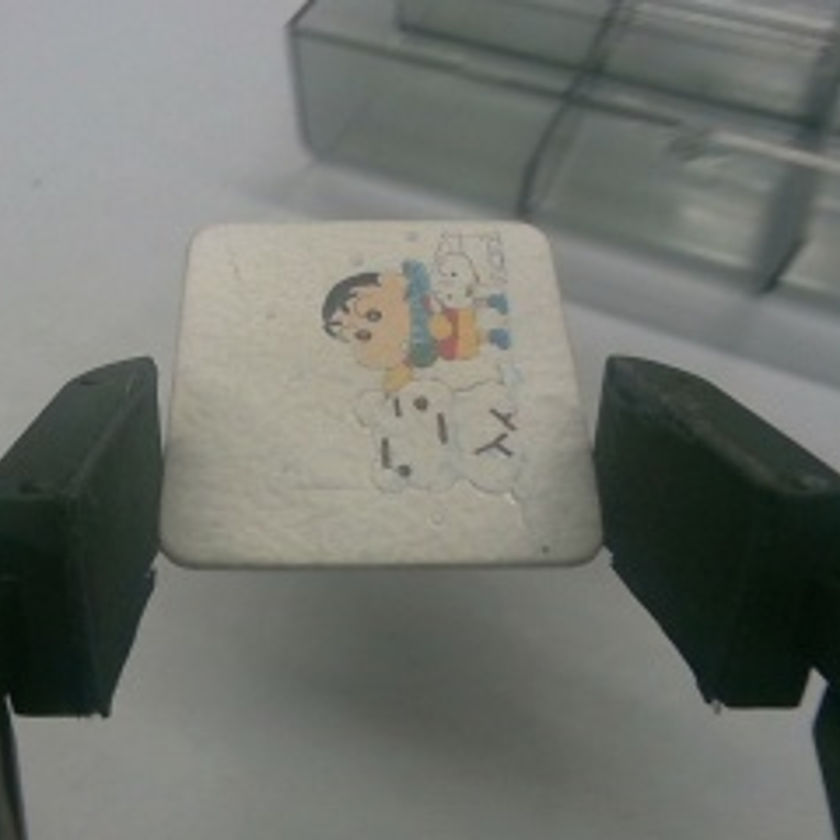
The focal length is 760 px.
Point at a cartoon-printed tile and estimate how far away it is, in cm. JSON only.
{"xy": [383, 397], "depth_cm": 9.5}
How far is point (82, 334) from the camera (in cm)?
18.7
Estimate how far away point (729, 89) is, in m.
0.204
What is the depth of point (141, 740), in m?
0.138
